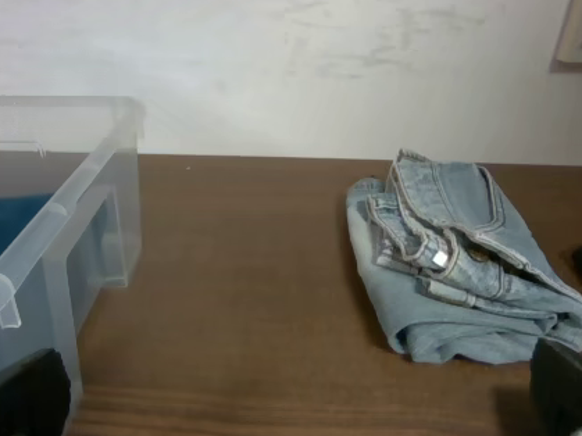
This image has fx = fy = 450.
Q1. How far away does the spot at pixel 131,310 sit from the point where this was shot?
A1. I'd estimate 352 mm.

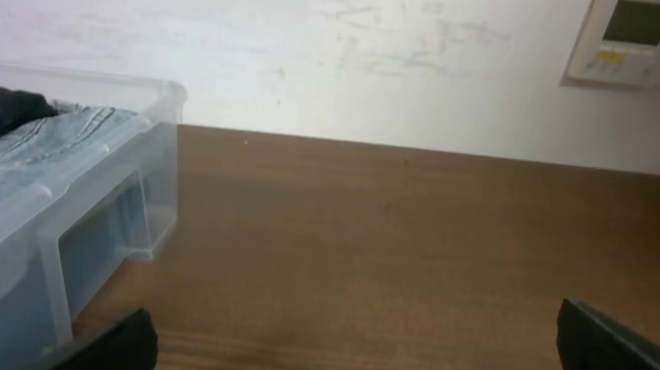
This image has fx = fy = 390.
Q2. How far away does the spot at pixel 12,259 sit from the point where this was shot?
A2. I'd estimate 197 mm.

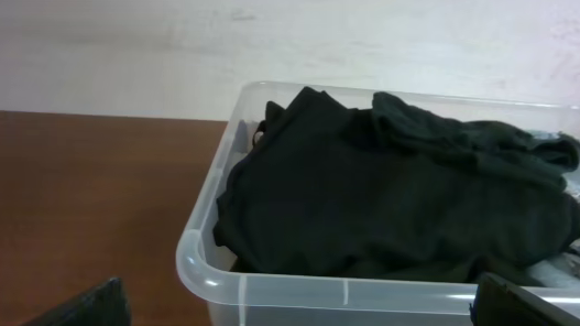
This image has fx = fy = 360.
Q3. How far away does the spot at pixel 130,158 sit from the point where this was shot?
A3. I'd estimate 493 mm.

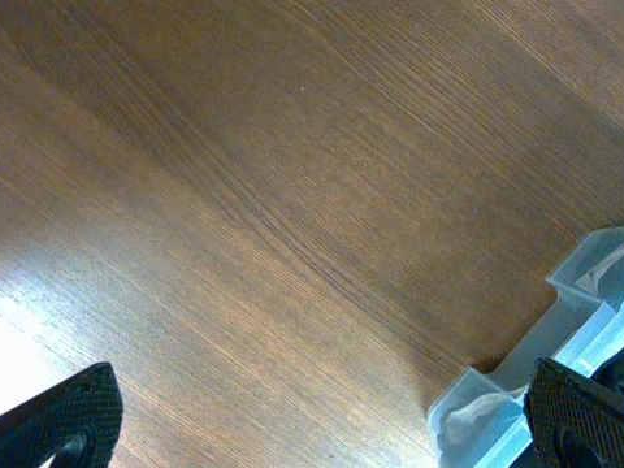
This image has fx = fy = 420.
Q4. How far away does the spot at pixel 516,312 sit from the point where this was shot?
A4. I'd estimate 373 mm.

